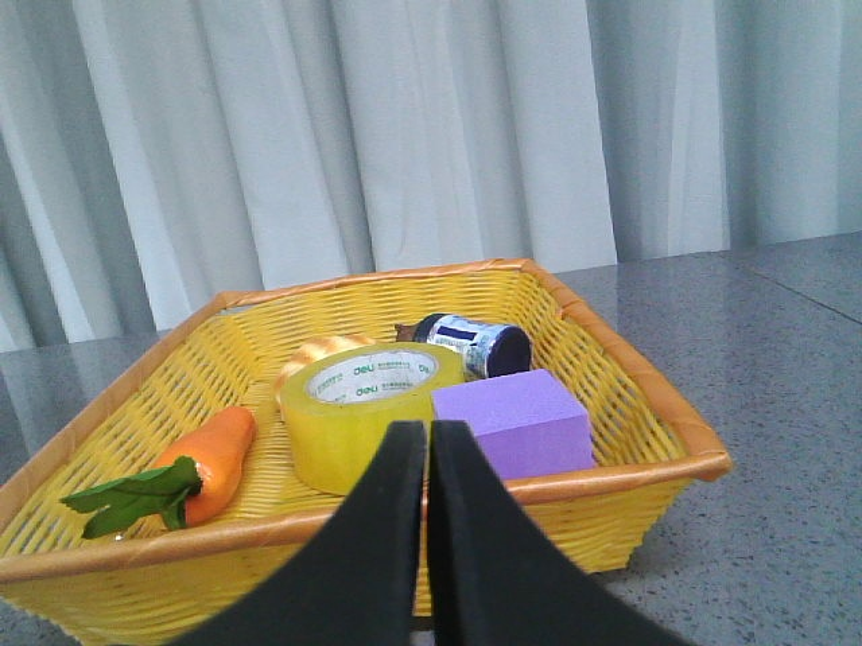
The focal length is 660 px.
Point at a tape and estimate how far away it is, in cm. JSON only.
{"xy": [353, 411], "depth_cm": 34.9}
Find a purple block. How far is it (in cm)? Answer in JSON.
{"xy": [512, 421], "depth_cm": 29.1}
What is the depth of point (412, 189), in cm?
73.2
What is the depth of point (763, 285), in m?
0.622
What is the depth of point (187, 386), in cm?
44.5
